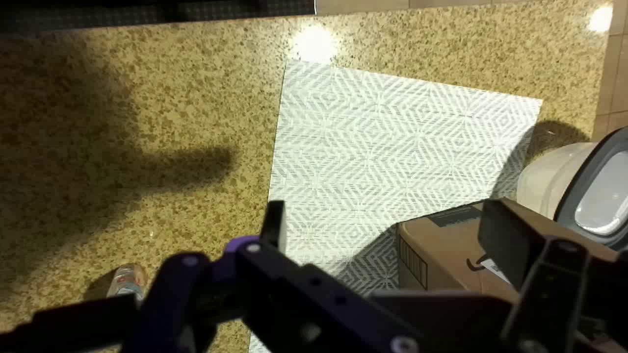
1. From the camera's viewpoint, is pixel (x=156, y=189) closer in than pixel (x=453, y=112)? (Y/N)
Y.
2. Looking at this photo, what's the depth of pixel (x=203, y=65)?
361 millimeters.
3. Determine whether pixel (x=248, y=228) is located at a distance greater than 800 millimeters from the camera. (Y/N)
N.
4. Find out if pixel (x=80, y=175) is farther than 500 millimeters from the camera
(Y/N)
N.
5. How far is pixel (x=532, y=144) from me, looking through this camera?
511 millimeters.
